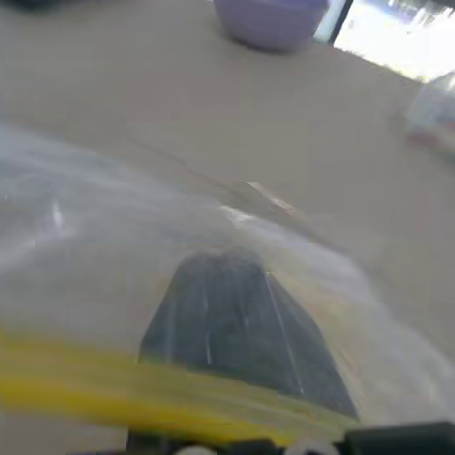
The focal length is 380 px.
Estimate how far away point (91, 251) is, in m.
0.19
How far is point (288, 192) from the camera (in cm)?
22.4
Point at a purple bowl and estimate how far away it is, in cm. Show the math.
Position in the image: (278, 26)
Edge pixels: (222, 25), (318, 25)
Span in the image = 318 - 222 = 96 px
Real span ~ 9.6 cm
Depth = focal length * real span / span in the image = 380 * 9.6 / 96 = 38.0 cm
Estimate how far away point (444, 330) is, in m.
0.17
